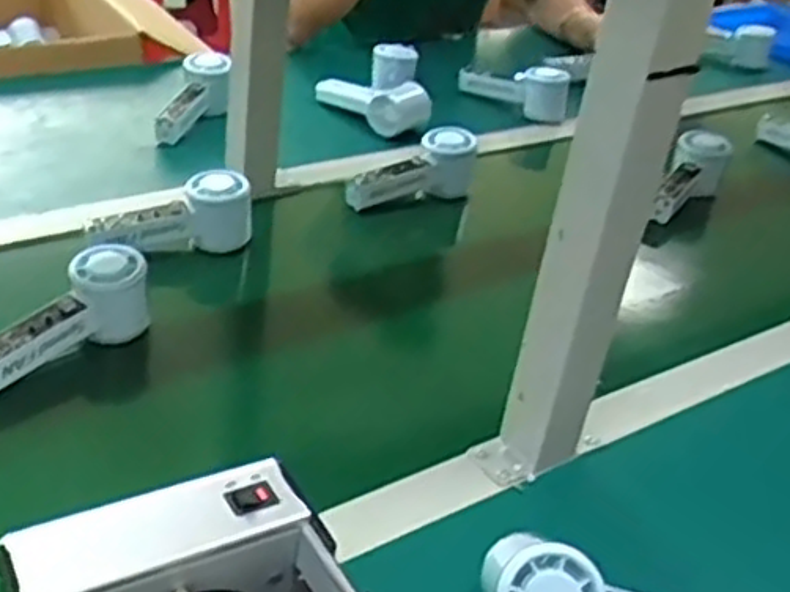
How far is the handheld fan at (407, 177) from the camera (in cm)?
100.4
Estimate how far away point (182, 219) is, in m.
0.830
